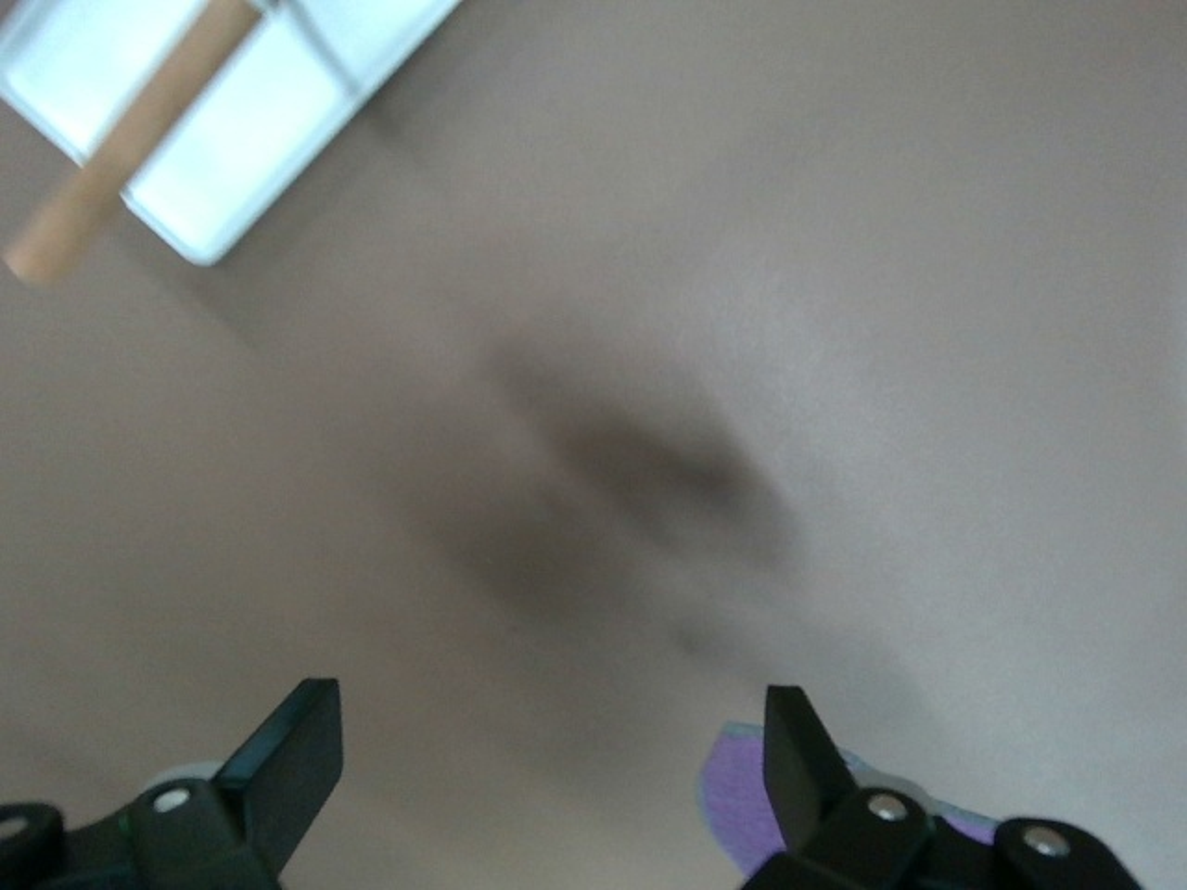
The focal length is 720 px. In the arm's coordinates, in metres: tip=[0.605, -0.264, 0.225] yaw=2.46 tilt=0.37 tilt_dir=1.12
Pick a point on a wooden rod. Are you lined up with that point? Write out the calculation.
Wooden rod: at (130, 151)
Going straight down, the gripper lands at: (538, 382)
Offset right in the picture ~ -0.120 m
Offset up in the picture ~ 0.118 m
Picture right, in the arm's axes = (cos(yaw), sin(yaw)) = (cos(2.46), sin(2.46)) = (-0.777, 0.630)
Picture up, in the arm's axes = (-sin(yaw), cos(yaw)) = (-0.630, -0.777)
Move = offset right * picture right + offset up * picture up = -0.120 * (-0.777, 0.630) + 0.118 * (-0.630, -0.777) = (0.019, -0.167) m
Target = tip + move = (0.605, -0.264) + (0.019, -0.167) = (0.624, -0.431) m
Distance to move = sqrt(0.019**2 + (-0.167)**2) = 0.168 m
Lined up (within 0.02 m)? 0.168 >= 0.02, so no
